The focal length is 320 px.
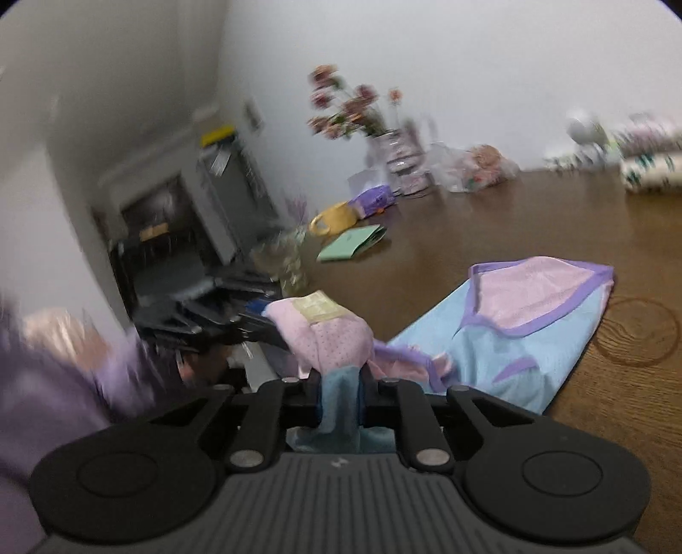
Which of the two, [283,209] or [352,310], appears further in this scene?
[283,209]

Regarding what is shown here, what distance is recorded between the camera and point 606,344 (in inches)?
6.55

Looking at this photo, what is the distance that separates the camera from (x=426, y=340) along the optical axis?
0.918 ft

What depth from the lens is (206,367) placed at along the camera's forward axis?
27.9cm

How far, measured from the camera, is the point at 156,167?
386.7cm

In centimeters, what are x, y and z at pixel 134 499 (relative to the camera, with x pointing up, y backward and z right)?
(-3.5, -3.6, -3.5)

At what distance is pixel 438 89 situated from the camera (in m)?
0.840

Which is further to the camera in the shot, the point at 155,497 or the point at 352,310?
the point at 352,310

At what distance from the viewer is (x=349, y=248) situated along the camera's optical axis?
67.4cm

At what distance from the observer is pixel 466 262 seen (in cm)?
39.3

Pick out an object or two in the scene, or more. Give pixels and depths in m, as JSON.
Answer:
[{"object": "garment", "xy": [529, 324], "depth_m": 0.230}, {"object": "table", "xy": [533, 222], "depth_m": 0.406}]

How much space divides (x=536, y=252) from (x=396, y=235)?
36.0 cm

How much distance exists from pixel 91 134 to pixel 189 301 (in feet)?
13.141

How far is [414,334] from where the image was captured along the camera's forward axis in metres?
0.298

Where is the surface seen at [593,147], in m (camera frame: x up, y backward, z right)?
(0.308, -0.484, 0.554)

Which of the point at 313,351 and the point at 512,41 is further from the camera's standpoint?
the point at 512,41

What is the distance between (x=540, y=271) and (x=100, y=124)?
4.084m

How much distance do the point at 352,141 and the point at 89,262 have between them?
221.4 cm
